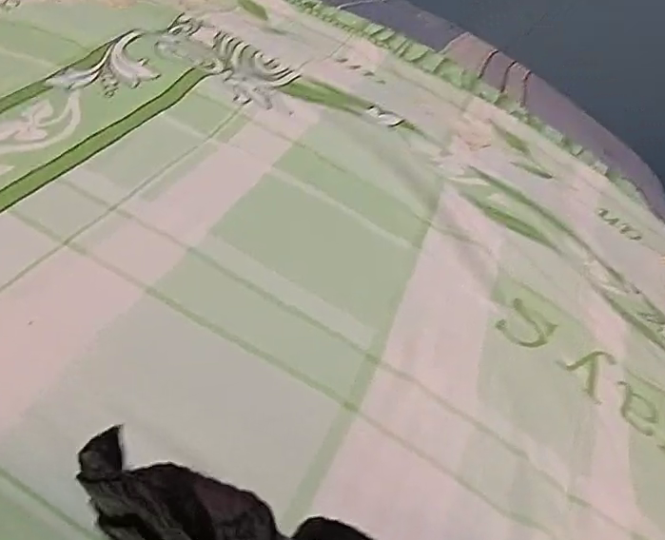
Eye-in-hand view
<question>How do pixel (x=222, y=396) and pixel (x=663, y=116) compare, which is closer to the camera?</question>
<answer>pixel (x=222, y=396)</answer>
<question>How do pixel (x=153, y=519) and pixel (x=70, y=157) compare, which is closer to the camera?</question>
<answer>pixel (x=153, y=519)</answer>
<question>How do pixel (x=85, y=184) and pixel (x=434, y=64) compare, which is closer to the camera?</question>
<answer>pixel (x=85, y=184)</answer>
<question>Distance from pixel (x=663, y=116) to pixel (x=153, y=519) (m)?</question>
<answer>1.626</answer>
<question>Estimate depth: pixel (x=262, y=93). (in m)</question>
<answer>0.510</answer>
<question>Judging from the image, how far is pixel (x=262, y=93) from pixel (x=222, y=396) (m)?</question>
<answer>0.335</answer>
<question>Please determine how far apart pixel (x=70, y=157) and pixel (x=85, y=184) are. (in m)</question>
<answer>0.033</answer>
